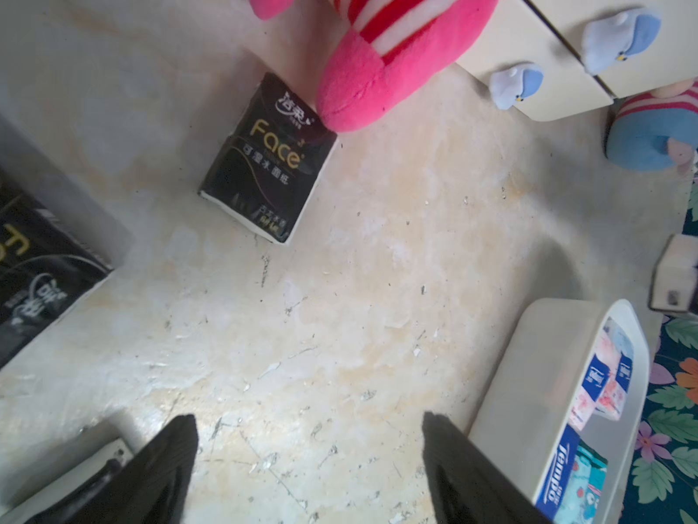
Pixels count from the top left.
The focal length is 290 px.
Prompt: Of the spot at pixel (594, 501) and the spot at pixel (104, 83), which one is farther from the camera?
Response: I'd go with the spot at pixel (594, 501).

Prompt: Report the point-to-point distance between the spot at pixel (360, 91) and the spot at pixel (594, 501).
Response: The distance is about 15.0 inches.

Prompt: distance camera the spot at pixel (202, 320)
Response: Estimated at 5.7 inches.

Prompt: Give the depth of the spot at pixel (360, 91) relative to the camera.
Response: Its depth is about 5.0 inches.

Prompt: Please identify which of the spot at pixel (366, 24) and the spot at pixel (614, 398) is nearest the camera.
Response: The spot at pixel (366, 24), by the look of it.

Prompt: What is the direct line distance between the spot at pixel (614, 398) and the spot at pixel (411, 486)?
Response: About 7.9 inches, straight-line.

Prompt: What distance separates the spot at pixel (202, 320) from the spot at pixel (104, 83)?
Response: Around 4.2 inches.

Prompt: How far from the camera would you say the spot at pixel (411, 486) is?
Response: About 9.8 inches.

